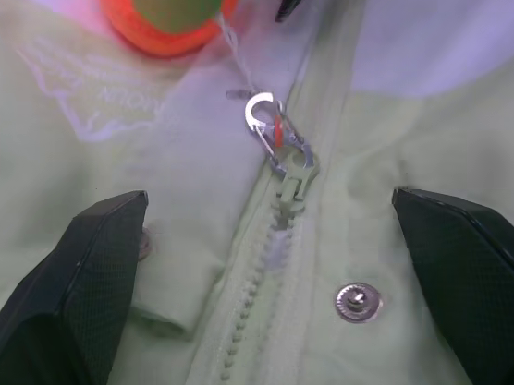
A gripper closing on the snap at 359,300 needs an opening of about 1.1 centimetres.
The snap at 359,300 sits 9.0 centimetres from the camera.
